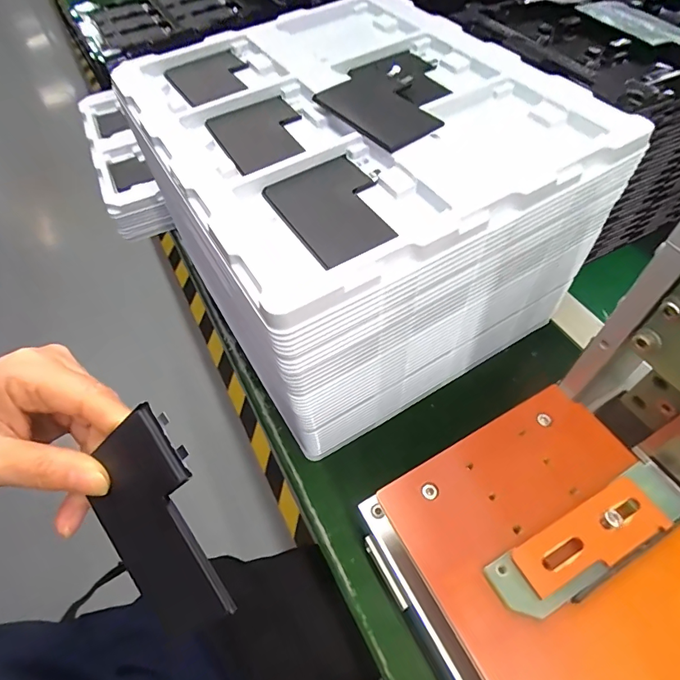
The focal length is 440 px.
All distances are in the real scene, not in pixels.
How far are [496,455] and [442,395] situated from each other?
148 mm

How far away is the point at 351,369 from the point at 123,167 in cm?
51.1

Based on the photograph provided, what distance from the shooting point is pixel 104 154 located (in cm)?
59.4

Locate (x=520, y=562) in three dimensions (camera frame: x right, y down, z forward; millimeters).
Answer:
(89, 109, 218)

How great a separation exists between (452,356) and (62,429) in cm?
27.6

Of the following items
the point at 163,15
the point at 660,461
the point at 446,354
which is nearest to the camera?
the point at 660,461

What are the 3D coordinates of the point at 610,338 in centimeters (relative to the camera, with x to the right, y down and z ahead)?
(14.3, 0.0, 23.1)

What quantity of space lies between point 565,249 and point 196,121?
293 millimetres

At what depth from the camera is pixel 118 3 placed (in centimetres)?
74.0

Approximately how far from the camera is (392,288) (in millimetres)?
245

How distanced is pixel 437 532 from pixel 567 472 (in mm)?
83

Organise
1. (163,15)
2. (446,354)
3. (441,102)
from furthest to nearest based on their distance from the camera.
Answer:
(163,15), (446,354), (441,102)

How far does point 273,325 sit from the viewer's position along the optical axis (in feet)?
0.729

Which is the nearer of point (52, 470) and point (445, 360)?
point (52, 470)

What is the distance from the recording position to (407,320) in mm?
282

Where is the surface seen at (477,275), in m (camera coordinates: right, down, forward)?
(0.090, -0.042, 0.289)

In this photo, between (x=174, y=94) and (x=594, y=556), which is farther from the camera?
(x=174, y=94)

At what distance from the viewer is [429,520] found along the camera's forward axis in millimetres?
245

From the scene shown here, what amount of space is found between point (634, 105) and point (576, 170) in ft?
0.388

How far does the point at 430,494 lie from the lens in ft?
0.821

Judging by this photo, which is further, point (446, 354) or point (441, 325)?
point (446, 354)

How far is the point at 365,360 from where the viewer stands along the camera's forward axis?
290 millimetres

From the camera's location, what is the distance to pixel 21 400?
7.92 inches
